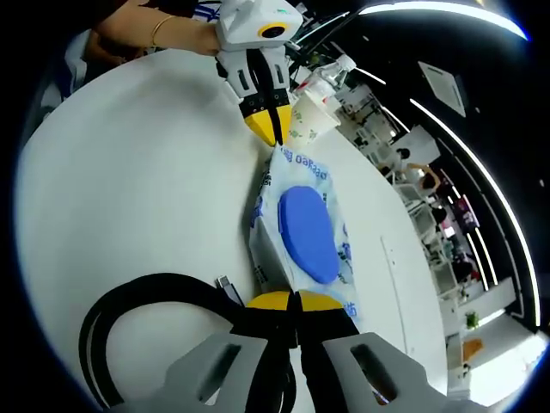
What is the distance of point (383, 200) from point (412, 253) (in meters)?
0.22

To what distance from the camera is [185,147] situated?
14.6 centimetres

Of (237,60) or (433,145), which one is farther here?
(433,145)

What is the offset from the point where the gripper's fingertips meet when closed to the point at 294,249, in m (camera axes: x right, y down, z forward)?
(-0.009, -0.024, 0.014)

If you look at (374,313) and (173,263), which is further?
(374,313)

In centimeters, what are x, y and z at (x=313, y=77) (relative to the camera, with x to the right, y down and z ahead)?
(3.9, -23.5, 25.8)

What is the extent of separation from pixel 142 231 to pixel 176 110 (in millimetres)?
153

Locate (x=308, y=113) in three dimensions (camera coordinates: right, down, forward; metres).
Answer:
(0.025, -0.132, 0.224)

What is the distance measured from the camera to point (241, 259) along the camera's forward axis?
0.13 m

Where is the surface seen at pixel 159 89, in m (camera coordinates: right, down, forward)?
(-0.175, -0.161, 0.153)

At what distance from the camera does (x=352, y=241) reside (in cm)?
26.0

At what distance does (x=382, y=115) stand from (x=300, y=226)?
5.29 metres

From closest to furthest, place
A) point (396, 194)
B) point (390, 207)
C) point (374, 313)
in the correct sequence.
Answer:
1. point (374, 313)
2. point (390, 207)
3. point (396, 194)

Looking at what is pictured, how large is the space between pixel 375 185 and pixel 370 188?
10.0 centimetres

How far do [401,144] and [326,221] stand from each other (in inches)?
200.97

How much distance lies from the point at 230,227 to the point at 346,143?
619mm

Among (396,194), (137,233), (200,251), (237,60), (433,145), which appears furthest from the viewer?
(433,145)

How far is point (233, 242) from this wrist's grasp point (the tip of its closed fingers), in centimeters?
6.4

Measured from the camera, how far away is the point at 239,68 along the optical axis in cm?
13.9

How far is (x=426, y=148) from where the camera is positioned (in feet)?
11.81

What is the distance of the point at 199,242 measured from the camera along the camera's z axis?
11.6cm

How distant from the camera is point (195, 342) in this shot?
0.08 m

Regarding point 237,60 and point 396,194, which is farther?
point 396,194

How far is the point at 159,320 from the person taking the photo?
2.72 inches

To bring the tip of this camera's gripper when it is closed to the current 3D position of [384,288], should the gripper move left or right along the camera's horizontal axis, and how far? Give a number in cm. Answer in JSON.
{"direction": "right", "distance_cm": 14.5}

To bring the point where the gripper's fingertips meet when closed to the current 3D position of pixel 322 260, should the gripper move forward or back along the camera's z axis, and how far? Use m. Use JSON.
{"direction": "forward", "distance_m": 0.033}

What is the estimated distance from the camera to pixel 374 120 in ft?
13.83
